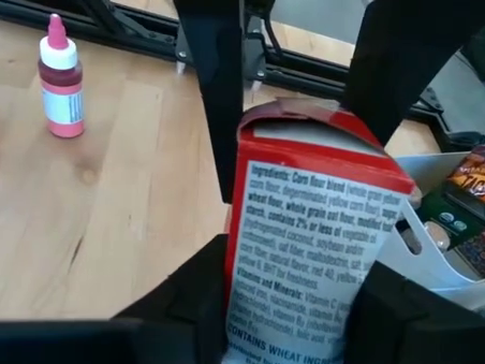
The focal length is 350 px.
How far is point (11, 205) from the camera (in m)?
0.29
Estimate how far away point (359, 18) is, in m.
2.85
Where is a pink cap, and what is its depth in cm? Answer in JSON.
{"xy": [57, 39], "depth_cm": 27.7}
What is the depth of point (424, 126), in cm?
57.4
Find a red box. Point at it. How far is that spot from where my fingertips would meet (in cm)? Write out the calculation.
Where the fingertips would meet: pixel (278, 250), depth: about 10.9 cm
Red box: pixel (324, 187), depth: about 7.0 cm
Ahead = object depth - fingertip depth = 7.0 - 10.9 = -3.9 cm
Right of the fingertips: about 0.6 cm
Down from the fingertips: about -1.9 cm
Distance = sqrt(ahead^2 + right^2 + down^2) = sqrt((-3.9)^2 + 0.6^2 + (-1.9)^2) = 4.4 cm
